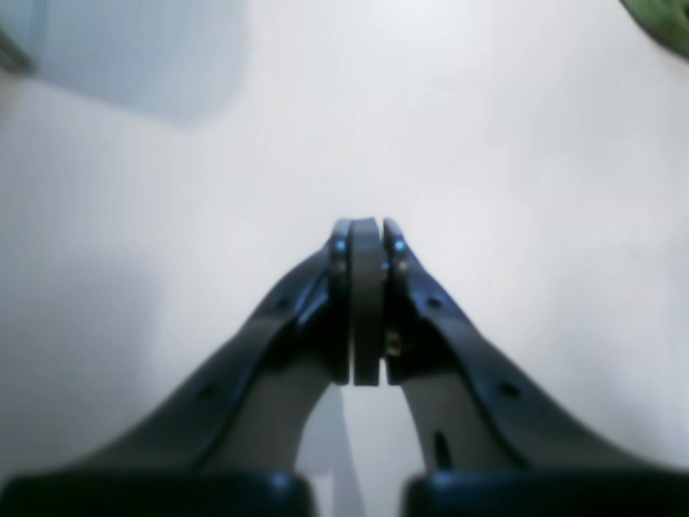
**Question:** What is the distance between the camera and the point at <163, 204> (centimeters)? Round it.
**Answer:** 27 centimeters

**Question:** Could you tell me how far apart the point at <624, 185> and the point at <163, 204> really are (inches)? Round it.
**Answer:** 12 inches

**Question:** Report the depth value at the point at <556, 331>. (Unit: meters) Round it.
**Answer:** 0.22 meters

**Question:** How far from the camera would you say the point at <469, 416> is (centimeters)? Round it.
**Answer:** 6 centimeters

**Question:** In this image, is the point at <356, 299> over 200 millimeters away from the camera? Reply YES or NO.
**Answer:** NO

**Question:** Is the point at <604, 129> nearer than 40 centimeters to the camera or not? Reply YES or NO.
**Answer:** YES

